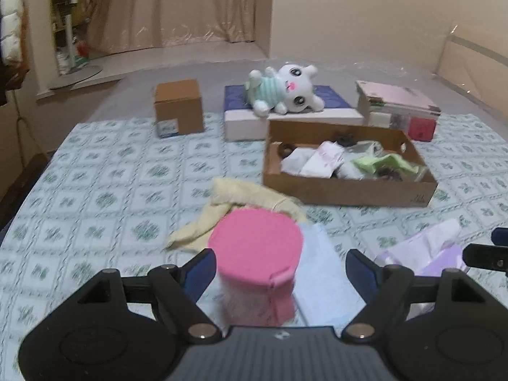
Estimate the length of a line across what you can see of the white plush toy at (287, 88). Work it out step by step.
Real size ≈ 16.5 cm
Opposite edges: (246, 93), (313, 86)
Apparent size = sqrt((313 - 246)^2 + (93 - 86)^2) = 67 px
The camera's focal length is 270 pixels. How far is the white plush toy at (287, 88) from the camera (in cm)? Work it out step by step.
Depth = focal length * real size / apparent size = 270 * 16.5 / 67 = 66.5 cm
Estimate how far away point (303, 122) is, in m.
0.609
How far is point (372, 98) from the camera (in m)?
0.677
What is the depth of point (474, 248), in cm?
16.7
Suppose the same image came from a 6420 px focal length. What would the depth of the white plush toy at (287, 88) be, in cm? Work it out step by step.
Depth = focal length * real size / apparent size = 6420 * 16.5 / 67 = 1581.0 cm
